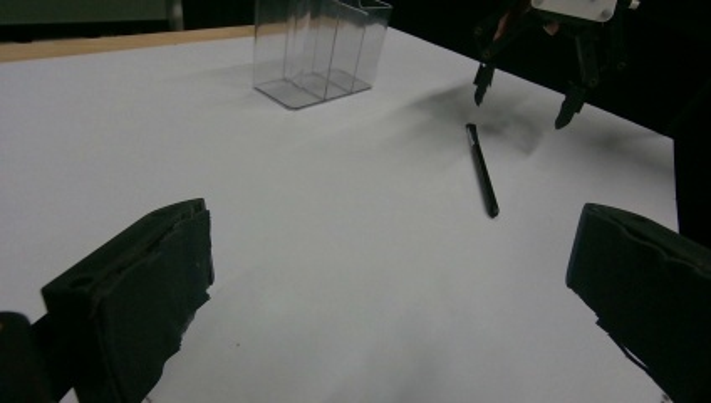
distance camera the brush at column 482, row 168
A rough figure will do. It's about 31 cm away.
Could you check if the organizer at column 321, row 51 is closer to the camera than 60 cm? yes
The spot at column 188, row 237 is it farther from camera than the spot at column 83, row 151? no
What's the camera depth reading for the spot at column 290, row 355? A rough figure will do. About 15 cm from the camera.
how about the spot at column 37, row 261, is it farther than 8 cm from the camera yes
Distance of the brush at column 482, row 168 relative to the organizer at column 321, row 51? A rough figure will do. Close to 17 cm.
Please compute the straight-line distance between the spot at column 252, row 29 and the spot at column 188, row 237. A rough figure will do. Roughly 49 cm.
